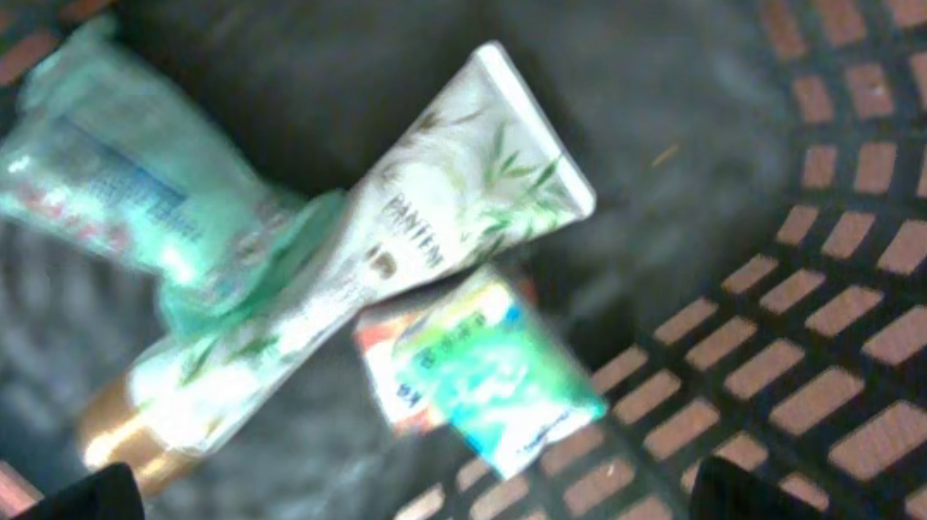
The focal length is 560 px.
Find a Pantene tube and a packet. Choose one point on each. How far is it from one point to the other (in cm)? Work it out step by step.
Pantene tube: pixel (478, 185), depth ≈ 20.5 cm
Packet: pixel (114, 171), depth ≈ 18.7 cm
Gap across the image ≈ 12.4 cm
Depth gap = 20.5 - 18.7 = 1.8 cm
Distance = √(gap across the image² + depth gap²) = √(12.4² + 1.8²) = 12.5 cm
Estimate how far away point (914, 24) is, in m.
0.175
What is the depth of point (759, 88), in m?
0.236
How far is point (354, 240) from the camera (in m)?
0.205
